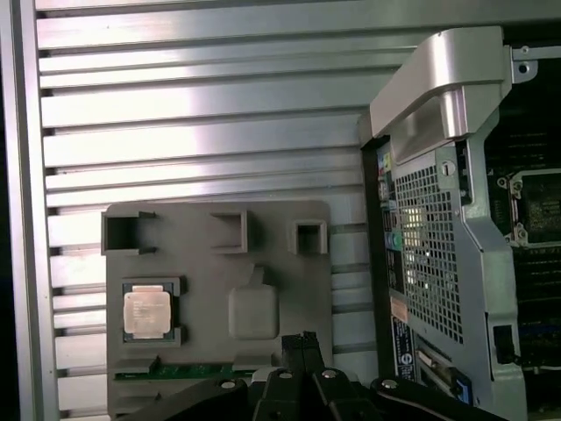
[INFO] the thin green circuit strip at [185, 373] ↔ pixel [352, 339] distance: 16cm
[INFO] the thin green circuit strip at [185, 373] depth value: 32cm
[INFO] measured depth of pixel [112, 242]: 31cm
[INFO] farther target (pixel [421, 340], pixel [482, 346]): pixel [421, 340]
